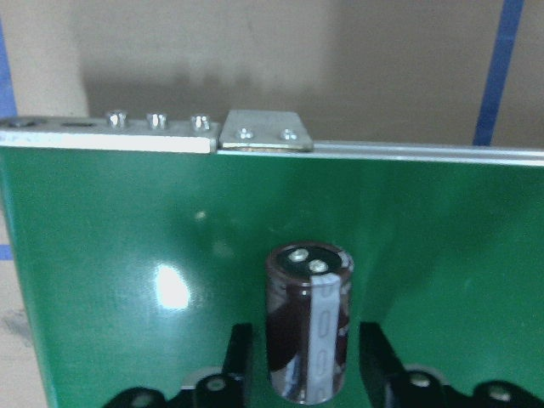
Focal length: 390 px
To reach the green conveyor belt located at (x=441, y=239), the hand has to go right.
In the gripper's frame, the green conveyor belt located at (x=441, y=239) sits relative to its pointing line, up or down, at 4.5 cm up.
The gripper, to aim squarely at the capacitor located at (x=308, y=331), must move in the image up.
